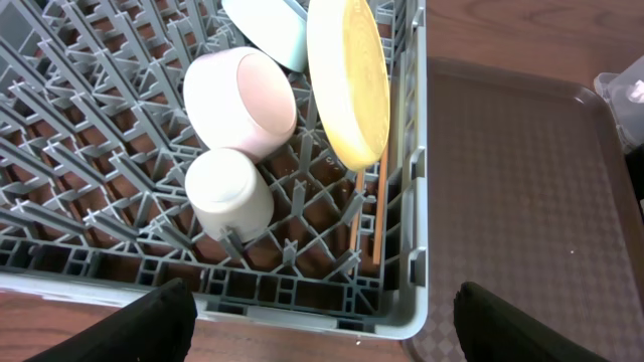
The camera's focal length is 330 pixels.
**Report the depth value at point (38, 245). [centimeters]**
Looks like 31.8 cm.

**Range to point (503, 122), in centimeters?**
About 45.2 cm.

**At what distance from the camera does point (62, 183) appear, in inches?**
Depth: 13.7 in.

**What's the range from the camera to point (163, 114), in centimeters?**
That's 38.5 cm.

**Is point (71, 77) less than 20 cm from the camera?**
no

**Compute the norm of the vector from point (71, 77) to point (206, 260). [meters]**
I get 0.248 m.

